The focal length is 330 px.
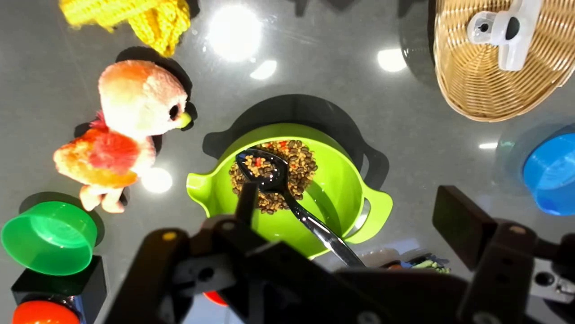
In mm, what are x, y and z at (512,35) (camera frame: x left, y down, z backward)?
(-226, -126, -331)

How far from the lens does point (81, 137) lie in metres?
0.38

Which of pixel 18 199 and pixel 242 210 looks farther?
pixel 18 199

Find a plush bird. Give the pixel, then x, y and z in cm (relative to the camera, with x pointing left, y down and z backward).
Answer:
(128, 112), at (16.5, -5.1, -34.0)

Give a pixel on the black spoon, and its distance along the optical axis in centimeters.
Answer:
[310, 220], 40.8 centimeters

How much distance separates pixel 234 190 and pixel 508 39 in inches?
13.95

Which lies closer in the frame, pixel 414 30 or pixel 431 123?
pixel 414 30

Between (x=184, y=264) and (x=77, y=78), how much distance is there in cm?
37.9

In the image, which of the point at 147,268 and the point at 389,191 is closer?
the point at 147,268

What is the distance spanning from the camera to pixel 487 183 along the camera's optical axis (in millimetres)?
490

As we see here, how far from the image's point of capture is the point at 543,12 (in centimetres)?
35.4

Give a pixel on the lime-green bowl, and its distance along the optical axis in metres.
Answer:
[339,175], 0.438 metres

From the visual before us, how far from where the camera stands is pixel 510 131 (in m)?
0.44

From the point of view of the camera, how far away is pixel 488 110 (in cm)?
37.4

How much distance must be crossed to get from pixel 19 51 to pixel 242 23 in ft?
0.83

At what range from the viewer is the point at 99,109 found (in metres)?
0.41

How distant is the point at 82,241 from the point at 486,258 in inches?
22.22

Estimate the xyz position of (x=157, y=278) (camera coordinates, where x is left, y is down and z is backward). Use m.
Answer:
(0.035, 0.031, -0.088)

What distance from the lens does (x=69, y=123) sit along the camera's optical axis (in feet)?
1.37

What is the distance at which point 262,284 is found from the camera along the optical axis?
0.303ft
